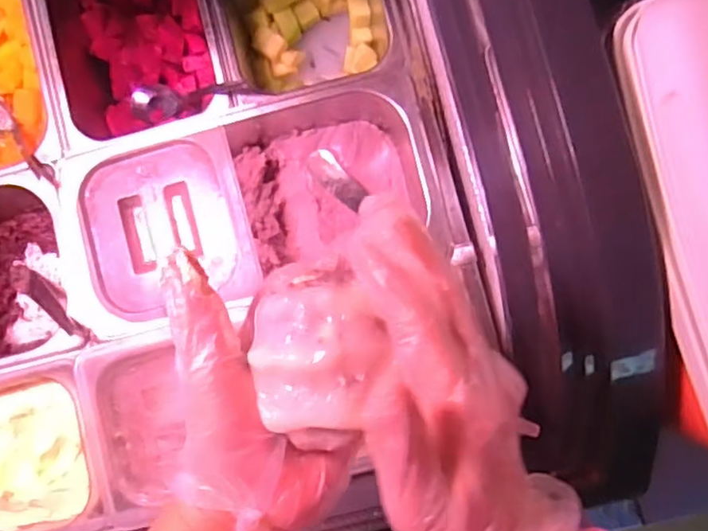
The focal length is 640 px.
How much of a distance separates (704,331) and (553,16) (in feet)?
0.731

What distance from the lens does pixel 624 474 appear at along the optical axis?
1.636ft

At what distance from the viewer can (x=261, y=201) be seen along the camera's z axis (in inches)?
24.82

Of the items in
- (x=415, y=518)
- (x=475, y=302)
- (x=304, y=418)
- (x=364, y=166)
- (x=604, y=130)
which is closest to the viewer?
(x=415, y=518)

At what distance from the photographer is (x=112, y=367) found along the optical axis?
0.550 meters

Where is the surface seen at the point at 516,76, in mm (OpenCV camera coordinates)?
(107, -126, 431)

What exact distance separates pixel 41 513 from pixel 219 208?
0.321m

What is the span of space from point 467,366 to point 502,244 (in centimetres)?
24.8

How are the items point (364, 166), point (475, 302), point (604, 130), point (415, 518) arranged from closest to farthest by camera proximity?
1. point (415, 518)
2. point (604, 130)
3. point (475, 302)
4. point (364, 166)

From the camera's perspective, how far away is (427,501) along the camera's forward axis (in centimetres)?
25.9

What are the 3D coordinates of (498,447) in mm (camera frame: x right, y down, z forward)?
(62, 78, 274)

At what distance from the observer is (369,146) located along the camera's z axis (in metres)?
0.618

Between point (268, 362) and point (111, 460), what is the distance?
1.063 ft

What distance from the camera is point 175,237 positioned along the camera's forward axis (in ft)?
1.884

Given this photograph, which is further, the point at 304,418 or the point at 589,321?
the point at 589,321

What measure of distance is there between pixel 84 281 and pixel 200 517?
33.2 cm

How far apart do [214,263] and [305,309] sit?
284 mm

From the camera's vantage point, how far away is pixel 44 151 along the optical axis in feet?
1.938

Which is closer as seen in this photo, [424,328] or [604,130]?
[424,328]

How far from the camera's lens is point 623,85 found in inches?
16.97

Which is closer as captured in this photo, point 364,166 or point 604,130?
point 604,130

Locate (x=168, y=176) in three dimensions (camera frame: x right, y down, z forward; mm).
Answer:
(-169, -80, 572)

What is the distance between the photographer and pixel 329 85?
1.865ft
